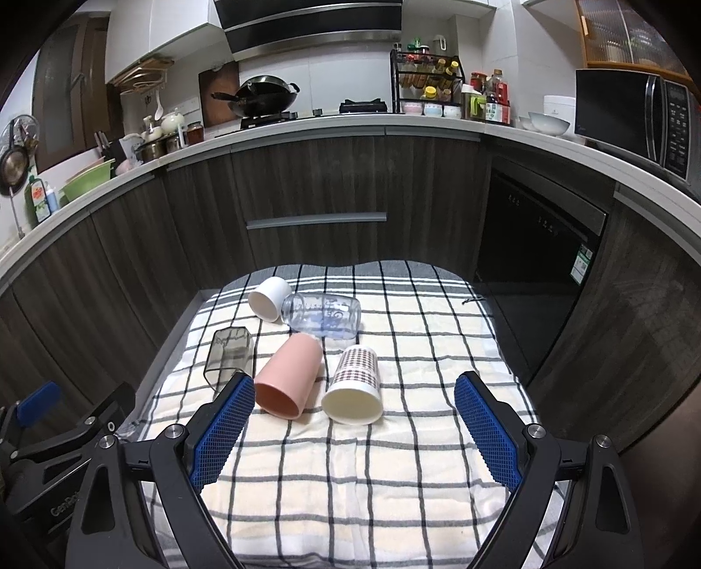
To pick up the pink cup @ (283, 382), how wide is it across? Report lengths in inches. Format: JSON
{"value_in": 2.6}
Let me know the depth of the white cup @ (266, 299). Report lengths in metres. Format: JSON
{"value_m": 0.452}
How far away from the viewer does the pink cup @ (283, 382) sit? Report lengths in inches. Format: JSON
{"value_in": 11.8}
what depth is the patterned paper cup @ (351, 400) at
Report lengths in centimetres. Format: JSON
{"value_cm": 29.8}
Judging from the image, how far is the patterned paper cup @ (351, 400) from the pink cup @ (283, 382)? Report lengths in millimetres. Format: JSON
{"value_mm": 83}
